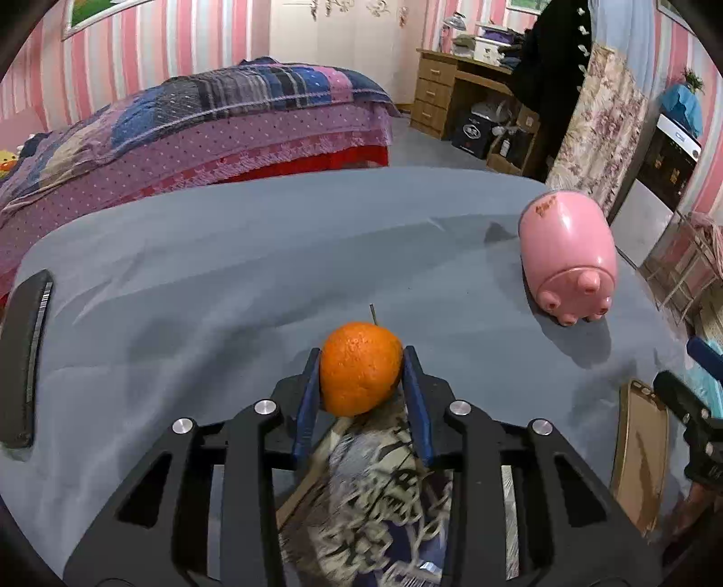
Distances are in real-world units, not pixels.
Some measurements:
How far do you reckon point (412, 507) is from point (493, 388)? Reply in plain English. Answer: Somewhere around 7.5 cm.
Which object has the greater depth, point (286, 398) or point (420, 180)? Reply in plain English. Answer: point (420, 180)
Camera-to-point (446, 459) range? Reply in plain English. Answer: Depth: 6.2 cm.
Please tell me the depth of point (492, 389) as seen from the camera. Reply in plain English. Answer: Roughly 12.9 cm from the viewpoint.
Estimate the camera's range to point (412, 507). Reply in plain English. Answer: Roughly 8.3 cm from the viewpoint.
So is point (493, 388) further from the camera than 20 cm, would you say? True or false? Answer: false
